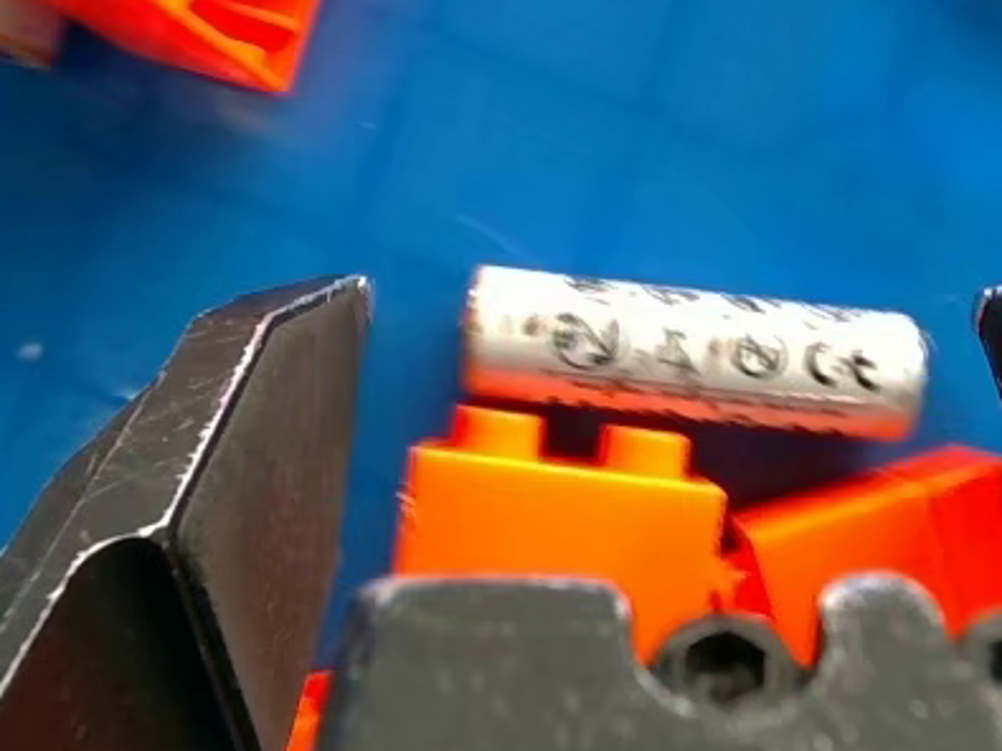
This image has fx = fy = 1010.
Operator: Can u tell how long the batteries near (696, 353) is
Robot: close to 4.9 centimeters
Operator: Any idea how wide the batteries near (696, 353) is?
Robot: Somewhere near 1.4 centimeters.
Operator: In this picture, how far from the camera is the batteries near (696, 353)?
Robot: Looks like 10.6 centimeters.
